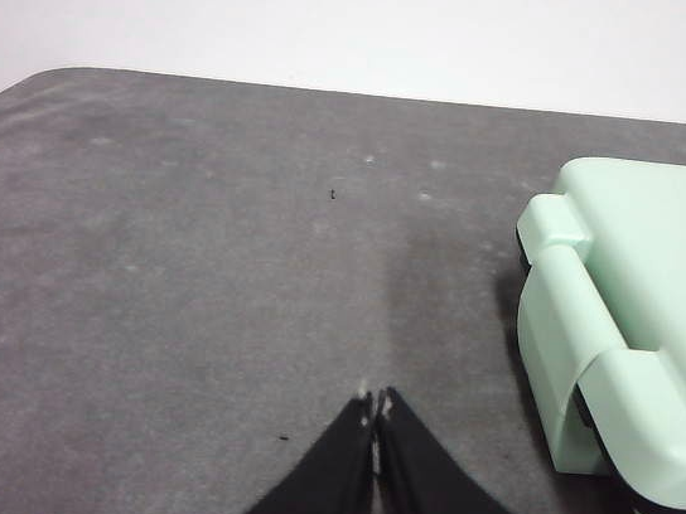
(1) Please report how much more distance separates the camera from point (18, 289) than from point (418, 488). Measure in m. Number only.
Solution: 0.250
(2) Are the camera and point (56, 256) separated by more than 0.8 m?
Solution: No
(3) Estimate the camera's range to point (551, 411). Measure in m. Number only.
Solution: 0.237
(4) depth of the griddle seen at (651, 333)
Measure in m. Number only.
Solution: 0.205
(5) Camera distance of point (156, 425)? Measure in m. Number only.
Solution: 0.255
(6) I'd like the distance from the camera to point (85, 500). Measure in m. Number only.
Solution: 0.223
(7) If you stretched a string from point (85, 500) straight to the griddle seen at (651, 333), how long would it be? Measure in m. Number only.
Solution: 0.222
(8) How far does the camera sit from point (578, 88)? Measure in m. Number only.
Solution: 0.673
